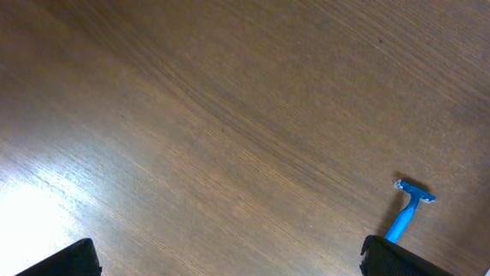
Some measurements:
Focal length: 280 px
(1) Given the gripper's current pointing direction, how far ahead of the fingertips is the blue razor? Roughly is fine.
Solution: 0.19 m
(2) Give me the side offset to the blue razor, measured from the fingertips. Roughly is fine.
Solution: right 0.21 m
